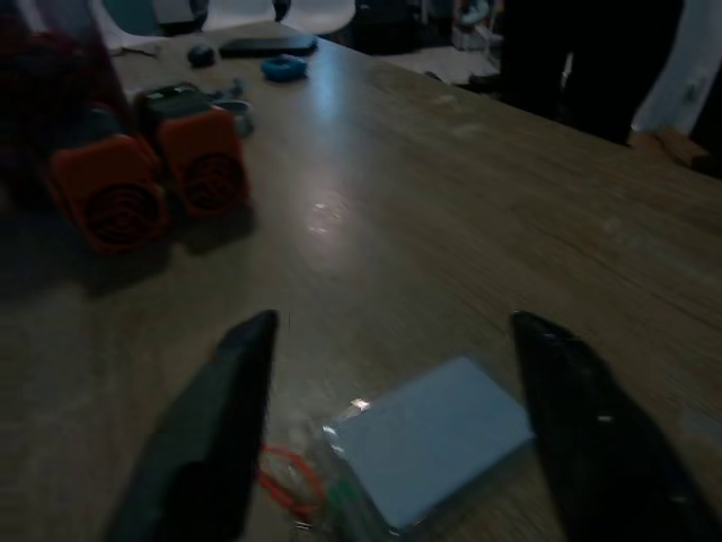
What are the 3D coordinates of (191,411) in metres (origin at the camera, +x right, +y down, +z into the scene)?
(-0.028, 0.023, 0.073)

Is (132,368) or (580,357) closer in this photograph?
(580,357)

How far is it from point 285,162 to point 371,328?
243 mm

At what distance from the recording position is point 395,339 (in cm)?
24.2

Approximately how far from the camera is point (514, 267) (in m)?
0.28

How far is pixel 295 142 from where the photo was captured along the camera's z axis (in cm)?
46.8

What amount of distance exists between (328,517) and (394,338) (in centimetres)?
9.7

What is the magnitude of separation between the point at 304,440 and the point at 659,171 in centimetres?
34.2

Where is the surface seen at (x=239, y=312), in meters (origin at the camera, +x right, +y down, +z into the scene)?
(-0.072, 0.024, 0.270)

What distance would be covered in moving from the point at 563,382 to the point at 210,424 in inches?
2.49

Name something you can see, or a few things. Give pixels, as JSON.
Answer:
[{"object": "keys", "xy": [407, 445]}]

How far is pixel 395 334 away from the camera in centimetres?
24.5

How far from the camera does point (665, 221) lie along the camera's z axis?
11.94 inches

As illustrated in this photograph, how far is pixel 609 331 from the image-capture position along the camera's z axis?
23.5 centimetres

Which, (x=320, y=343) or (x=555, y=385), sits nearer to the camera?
(x=555, y=385)

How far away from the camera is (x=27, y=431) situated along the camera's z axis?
21.5 cm

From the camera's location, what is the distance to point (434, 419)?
190 mm

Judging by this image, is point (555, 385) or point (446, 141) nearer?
point (555, 385)
